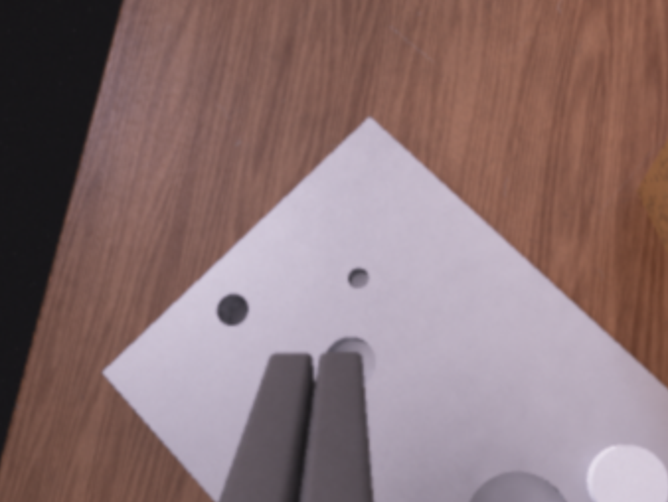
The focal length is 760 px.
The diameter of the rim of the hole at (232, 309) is 1.3 cm.
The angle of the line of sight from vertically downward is 18°.
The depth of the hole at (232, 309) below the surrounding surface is 1.8 cm.
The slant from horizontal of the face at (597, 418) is 0°.
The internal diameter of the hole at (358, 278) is 0.8 cm.
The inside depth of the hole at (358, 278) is 0.9 cm.
